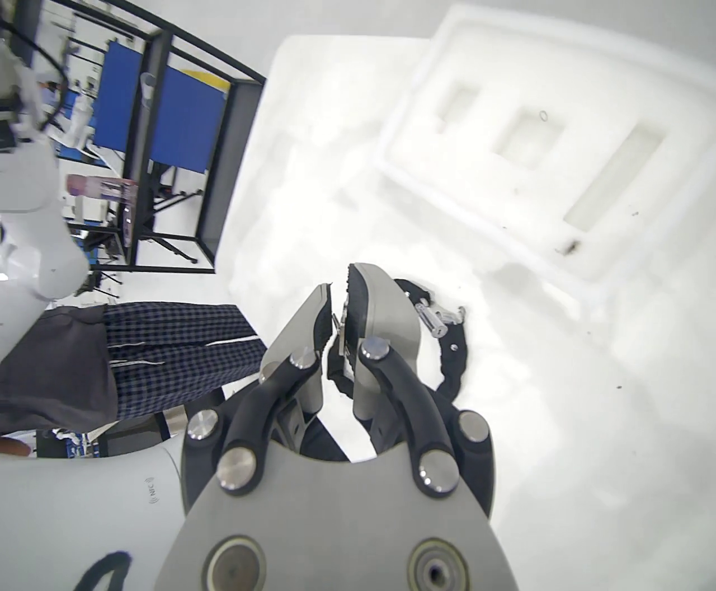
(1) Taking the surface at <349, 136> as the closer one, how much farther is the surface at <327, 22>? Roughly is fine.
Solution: 842 millimeters
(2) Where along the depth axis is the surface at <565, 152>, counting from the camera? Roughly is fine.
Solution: 224 millimeters
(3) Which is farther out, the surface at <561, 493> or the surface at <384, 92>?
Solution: the surface at <384, 92>
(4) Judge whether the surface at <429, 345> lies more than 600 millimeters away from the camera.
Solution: no
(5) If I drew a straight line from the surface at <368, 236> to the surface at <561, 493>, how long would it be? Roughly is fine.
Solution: 383 millimeters
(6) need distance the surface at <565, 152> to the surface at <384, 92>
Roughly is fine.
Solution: 273 millimeters
